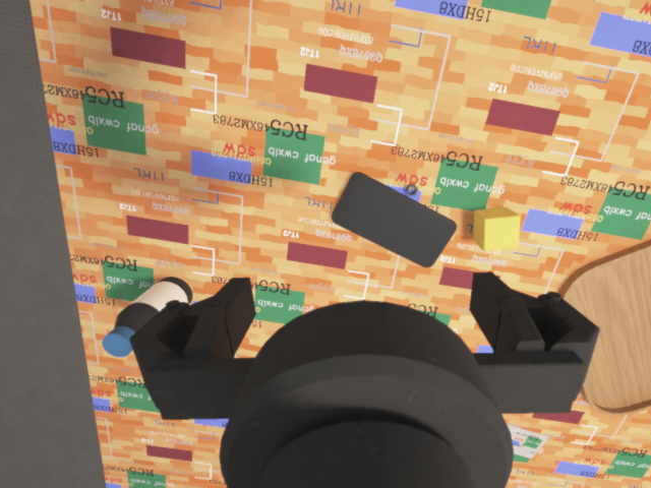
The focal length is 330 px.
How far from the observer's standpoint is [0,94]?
4.027ft

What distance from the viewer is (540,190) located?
362mm

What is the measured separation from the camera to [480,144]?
35.2 cm

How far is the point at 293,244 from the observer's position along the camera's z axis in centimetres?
42.2

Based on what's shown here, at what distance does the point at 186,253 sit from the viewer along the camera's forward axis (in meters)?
0.44

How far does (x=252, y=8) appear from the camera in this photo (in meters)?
0.34

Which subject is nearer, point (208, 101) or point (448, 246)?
point (208, 101)

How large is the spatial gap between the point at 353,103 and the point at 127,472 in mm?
718

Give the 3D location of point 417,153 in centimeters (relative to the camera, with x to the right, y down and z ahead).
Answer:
(10.8, -10.6, 36.4)

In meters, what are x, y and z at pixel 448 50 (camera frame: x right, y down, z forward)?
(0.128, -0.201, 0.325)

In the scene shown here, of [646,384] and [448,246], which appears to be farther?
[646,384]

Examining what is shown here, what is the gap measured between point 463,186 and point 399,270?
0.13 meters

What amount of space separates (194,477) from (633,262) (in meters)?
0.76

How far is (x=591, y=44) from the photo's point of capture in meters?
0.31

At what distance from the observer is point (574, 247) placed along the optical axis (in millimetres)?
380

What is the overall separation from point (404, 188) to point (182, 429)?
1.724 ft

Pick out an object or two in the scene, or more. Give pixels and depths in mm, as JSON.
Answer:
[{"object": "phone", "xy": [393, 220], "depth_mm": 387}, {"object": "card", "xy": [526, 441], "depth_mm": 500}, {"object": "block", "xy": [496, 229], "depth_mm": 345}, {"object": "nut", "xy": [412, 193], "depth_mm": 376}, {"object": "bottle", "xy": [143, 313], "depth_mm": 384}]
